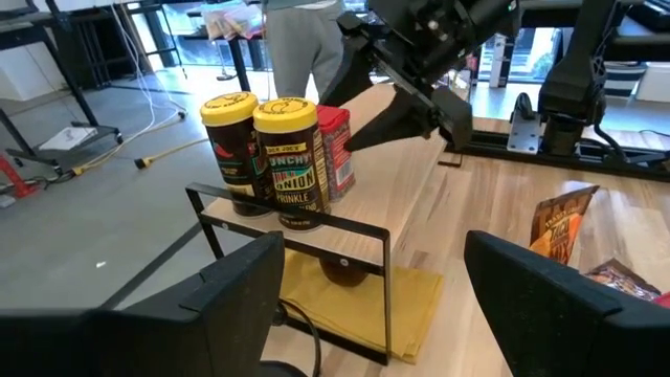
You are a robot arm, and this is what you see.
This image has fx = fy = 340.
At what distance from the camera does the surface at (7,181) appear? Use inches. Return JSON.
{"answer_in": 89.2}

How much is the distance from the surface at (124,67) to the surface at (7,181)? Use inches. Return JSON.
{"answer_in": 83.3}

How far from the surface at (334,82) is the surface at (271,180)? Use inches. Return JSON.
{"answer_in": 4.8}

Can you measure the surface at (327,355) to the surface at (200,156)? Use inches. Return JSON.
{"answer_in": 91.3}

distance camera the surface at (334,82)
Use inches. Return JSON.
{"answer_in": 13.5}

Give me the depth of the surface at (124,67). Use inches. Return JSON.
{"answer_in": 152.1}

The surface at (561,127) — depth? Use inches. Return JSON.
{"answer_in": 22.7}

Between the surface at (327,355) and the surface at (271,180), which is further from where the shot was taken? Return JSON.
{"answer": "surface at (327,355)"}

